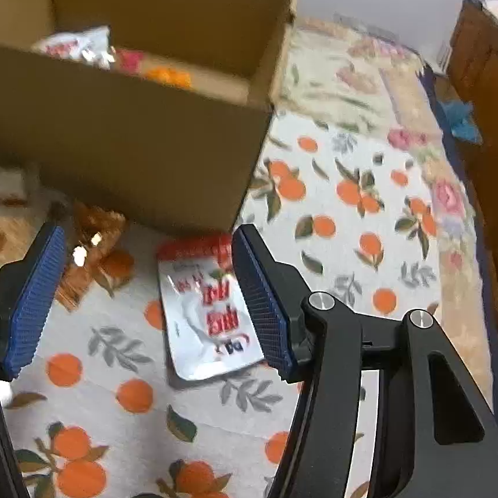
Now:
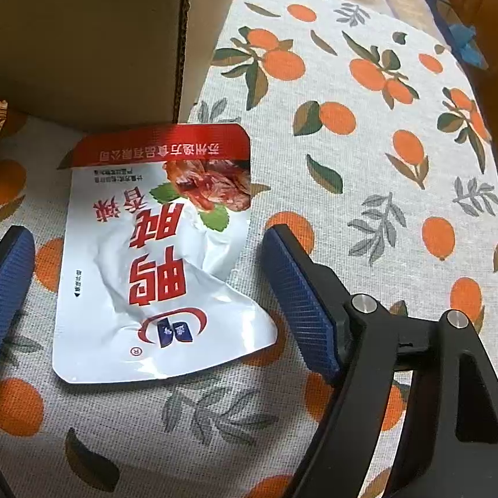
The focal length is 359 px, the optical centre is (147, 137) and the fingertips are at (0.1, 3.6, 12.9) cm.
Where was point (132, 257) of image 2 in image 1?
[206, 310]
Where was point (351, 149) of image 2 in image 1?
[331, 247]
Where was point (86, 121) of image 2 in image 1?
[169, 226]
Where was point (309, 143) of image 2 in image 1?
[304, 243]
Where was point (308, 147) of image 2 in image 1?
[303, 246]
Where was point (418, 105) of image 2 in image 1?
[382, 213]
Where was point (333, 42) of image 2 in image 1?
[327, 168]
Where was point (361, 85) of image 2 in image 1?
[343, 201]
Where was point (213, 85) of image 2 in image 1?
[246, 204]
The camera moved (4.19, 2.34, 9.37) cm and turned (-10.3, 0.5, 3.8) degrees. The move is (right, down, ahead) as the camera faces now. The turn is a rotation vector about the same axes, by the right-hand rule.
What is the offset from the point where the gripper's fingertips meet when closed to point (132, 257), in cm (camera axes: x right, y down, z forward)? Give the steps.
Match in image 1: (206, 310)
Lens distortion: too large to triangulate
Estimated depth ~ 10.6 cm
Right of the camera ~ -0.5 cm
Down from the camera ~ 3.7 cm
From the fingertips = (right, down, depth) - fingertips = (-0.5, 3.7, 10.6) - (0.1, 3.6, 12.9) = (-0.6, 0.1, -2.3) cm
Between the fingers? yes
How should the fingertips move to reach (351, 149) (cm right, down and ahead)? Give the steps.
Match in image 1: (331, 247)
Lens distortion: too large to triangulate
Estimated depth ~ 14.3 cm
Right of the camera ~ 9.2 cm
Down from the camera ~ 0.6 cm
From the fingertips = (right, down, depth) - fingertips = (9.2, 0.6, 14.3) - (0.1, 3.6, 12.9) = (9.1, -3.0, 1.4) cm
Between the fingers? no
